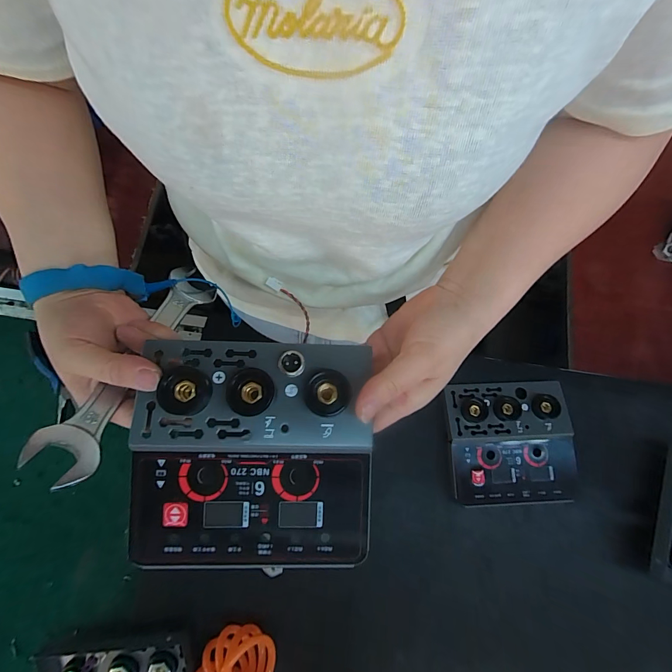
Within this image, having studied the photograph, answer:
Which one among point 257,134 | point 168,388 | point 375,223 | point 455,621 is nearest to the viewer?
point 257,134

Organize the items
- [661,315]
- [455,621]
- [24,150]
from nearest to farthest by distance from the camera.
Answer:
[24,150] < [455,621] < [661,315]

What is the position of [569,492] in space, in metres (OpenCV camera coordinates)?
(0.289, 0.193, 0.429)

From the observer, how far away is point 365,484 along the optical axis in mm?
232

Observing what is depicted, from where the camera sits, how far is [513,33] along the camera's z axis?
12.4cm

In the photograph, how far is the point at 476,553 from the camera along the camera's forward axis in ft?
1.41

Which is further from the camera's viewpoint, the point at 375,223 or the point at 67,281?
the point at 67,281

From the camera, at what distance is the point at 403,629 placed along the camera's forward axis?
0.41m

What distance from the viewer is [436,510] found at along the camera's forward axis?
0.43 m

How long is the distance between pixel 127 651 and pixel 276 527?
31.8 cm

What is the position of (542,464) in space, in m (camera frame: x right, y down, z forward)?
(0.257, 0.160, 0.431)

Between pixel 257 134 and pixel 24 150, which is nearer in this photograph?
pixel 257 134

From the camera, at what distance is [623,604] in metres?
0.41

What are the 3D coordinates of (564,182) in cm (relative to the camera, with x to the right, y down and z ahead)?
(15.7, -10.5, 23.8)

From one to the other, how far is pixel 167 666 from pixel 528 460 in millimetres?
463

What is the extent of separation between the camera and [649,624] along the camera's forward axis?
41.1 centimetres

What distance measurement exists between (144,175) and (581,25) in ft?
1.94

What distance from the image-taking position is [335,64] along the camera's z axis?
138 millimetres

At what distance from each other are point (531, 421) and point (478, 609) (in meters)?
0.24

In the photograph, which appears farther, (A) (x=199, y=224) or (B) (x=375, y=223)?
(A) (x=199, y=224)

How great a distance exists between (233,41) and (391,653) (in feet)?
1.85

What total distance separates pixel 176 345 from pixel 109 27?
165mm

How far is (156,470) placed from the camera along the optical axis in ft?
0.73
